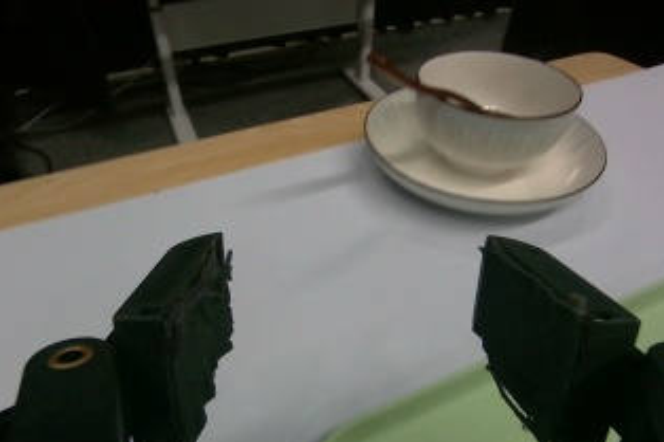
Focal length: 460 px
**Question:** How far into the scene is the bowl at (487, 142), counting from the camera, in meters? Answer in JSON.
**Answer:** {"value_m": 0.310}

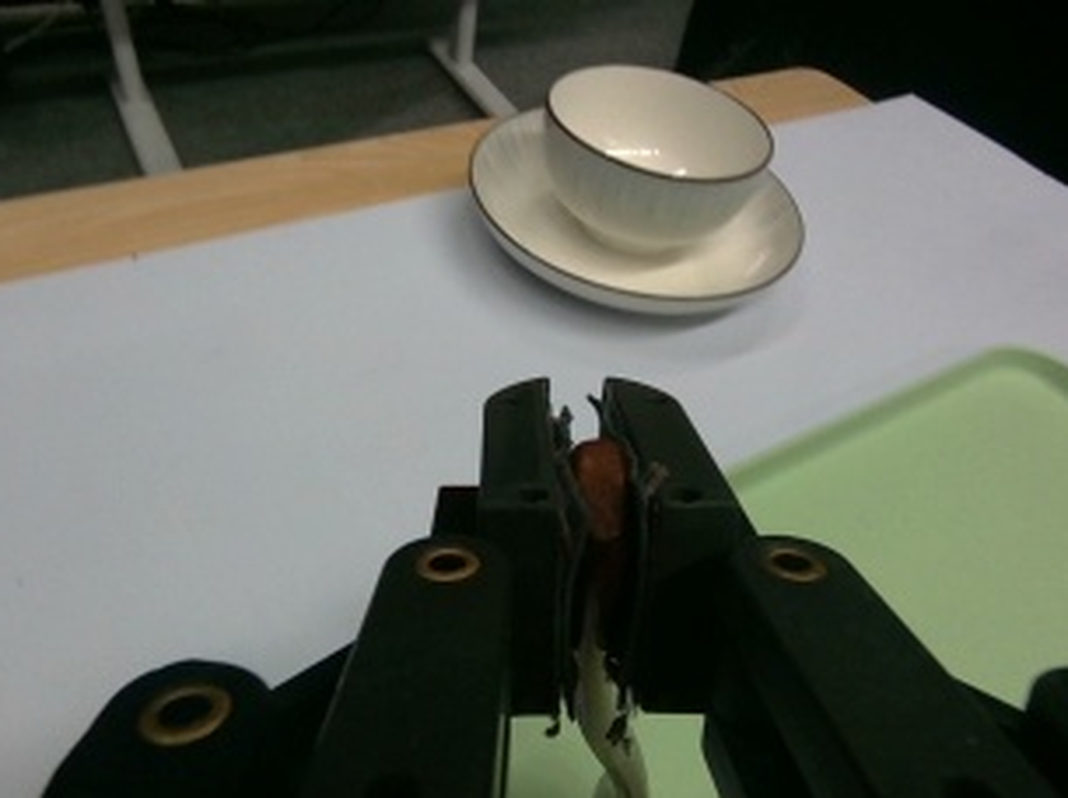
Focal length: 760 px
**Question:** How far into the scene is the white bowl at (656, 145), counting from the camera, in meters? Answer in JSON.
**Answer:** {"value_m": 0.421}

